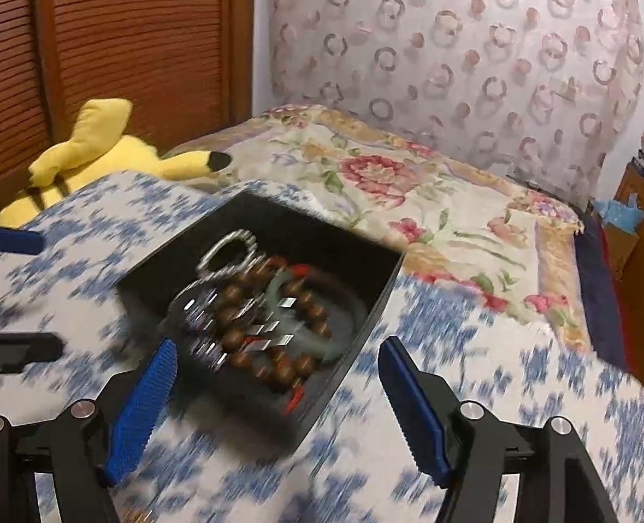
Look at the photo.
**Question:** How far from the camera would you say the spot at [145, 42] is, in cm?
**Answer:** 73 centimetres

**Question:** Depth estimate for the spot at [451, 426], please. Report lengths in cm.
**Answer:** 7 centimetres

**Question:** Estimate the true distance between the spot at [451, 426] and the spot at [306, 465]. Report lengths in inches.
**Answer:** 4 inches

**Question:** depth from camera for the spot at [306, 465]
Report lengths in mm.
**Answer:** 157 millimetres

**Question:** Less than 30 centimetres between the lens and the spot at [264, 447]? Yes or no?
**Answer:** yes

